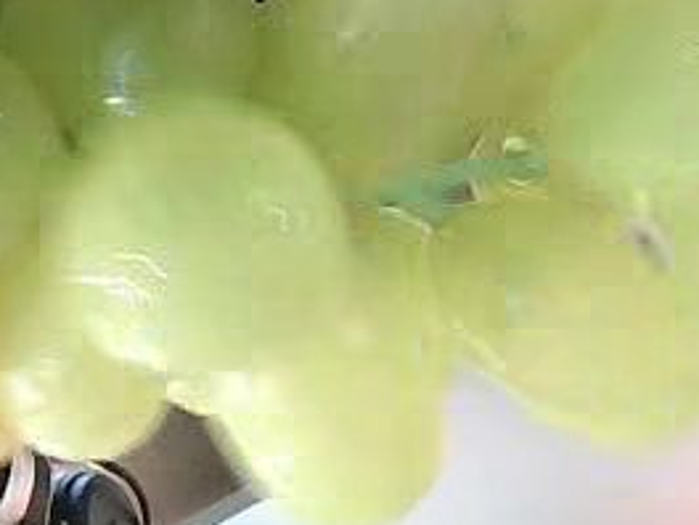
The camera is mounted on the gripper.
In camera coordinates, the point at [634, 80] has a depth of 9 cm.
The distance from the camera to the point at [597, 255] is 10 cm.
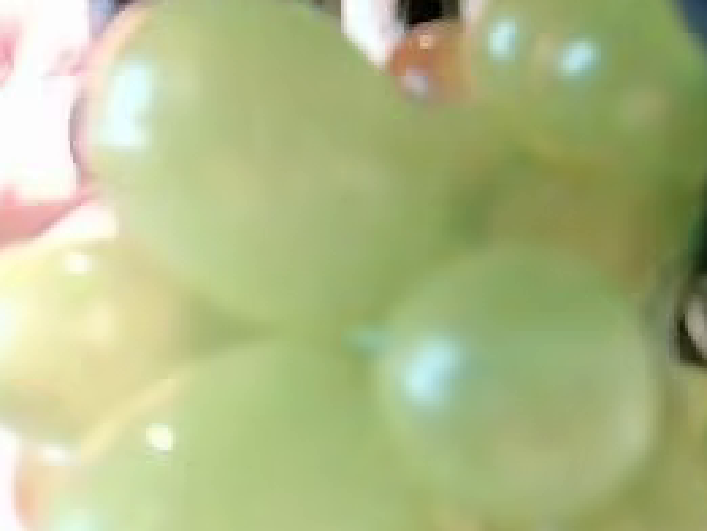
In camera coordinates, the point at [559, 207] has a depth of 7 cm.
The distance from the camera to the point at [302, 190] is 6 cm.
